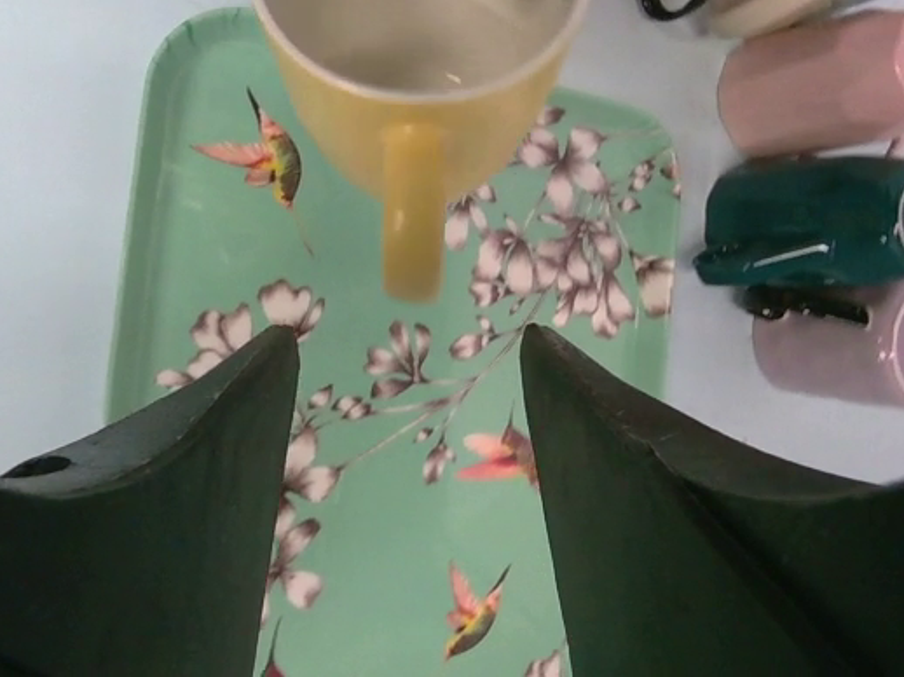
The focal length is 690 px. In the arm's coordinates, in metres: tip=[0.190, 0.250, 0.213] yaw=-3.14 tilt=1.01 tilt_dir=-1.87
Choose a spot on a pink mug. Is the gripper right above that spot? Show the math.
Pink mug: at (856, 79)
Where the gripper would land: (241, 317)
Error right in the picture ≈ 0.316 m
Error up in the picture ≈ 0.128 m
Picture right, in the arm's axes = (cos(yaw), sin(yaw)) = (cos(-3.14), sin(-3.14)) = (-1.000, -0.002)
Picture up, in the arm's axes = (-sin(yaw), cos(yaw)) = (0.002, -1.000)
Move = error right * picture right + error up * picture up = 0.316 * (-1.000, -0.002) + 0.128 * (0.002, -1.000) = (-0.316, -0.129) m
Goal = tip + move = (0.190, 0.250) + (-0.316, -0.129) = (-0.126, 0.121) m
Distance to move = sqrt((-0.316)^2 + (-0.129)^2) = 0.341 m
Lined up (within 0.02 m)? 0.341 >= 0.02, so no
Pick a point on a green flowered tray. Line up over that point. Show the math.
Green flowered tray: at (410, 571)
Where the gripper would land: (241, 317)
Error right in the picture ≈ 0.089 m
Error up in the picture ≈ -0.135 m
Picture right, in the arm's axes = (cos(yaw), sin(yaw)) = (cos(-3.14), sin(-3.14)) = (-1.000, -0.002)
Picture up, in the arm's axes = (-sin(yaw), cos(yaw)) = (0.002, -1.000)
Move = error right * picture right + error up * picture up = 0.089 * (-1.000, -0.002) + (-0.135) * (0.002, -1.000) = (-0.089, 0.135) m
Goal = tip + move = (0.190, 0.250) + (-0.089, 0.135) = (0.101, 0.385) m
Distance to move = sqrt((-0.089)^2 + 0.135^2) = 0.162 m
Lined up before moving (within 0.02 m)? 0.162 >= 0.02, so no
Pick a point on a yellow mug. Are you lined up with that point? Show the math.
Yellow mug: at (417, 70)
Where the gripper would land: (241, 317)
Error right in the picture ≈ 0.028 m
Error up in the picture ≈ 0.080 m
Picture right, in the arm's axes = (cos(yaw), sin(yaw)) = (cos(-3.14), sin(-3.14)) = (-1.000, -0.002)
Picture up, in the arm's axes = (-sin(yaw), cos(yaw)) = (0.002, -1.000)
Move = error right * picture right + error up * picture up = 0.028 * (-1.000, -0.002) + 0.080 * (0.002, -1.000) = (-0.028, -0.080) m
Goal = tip + move = (0.190, 0.250) + (-0.028, -0.080) = (0.162, 0.170) m
Distance to move = sqrt((-0.028)^2 + (-0.080)^2) = 0.085 m
Lined up (within 0.02 m)? 0.085 >= 0.02, so no
